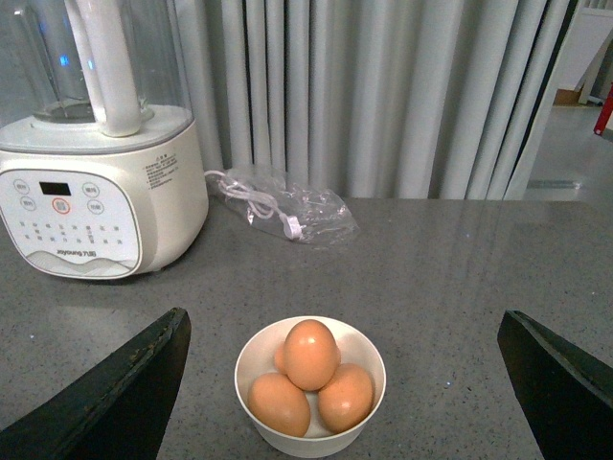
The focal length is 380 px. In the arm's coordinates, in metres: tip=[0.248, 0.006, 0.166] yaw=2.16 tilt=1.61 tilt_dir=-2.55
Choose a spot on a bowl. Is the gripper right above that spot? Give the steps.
Bowl: at (256, 361)
Spot straight below the gripper: below the image
Offset right in the image: about -0.056 m
Offset up in the image: about 0.156 m
Image right, in the arm's axes = (cos(yaw), sin(yaw)) = (cos(2.16), sin(2.16)) = (-0.556, 0.831)
Image up, in the arm's axes = (-sin(yaw), cos(yaw)) = (-0.831, -0.556)
Move = offset right * image right + offset up * image up = -0.056 * (-0.556, 0.831) + 0.156 * (-0.831, -0.556) = (-0.099, -0.133) m
Goal = tip + move = (0.248, 0.006) + (-0.099, -0.133) = (0.149, -0.127) m
Length of the move = sqrt((-0.099)^2 + (-0.133)^2) = 0.166 m
Lined up (within 0.02 m)? 0.166 >= 0.02, so no
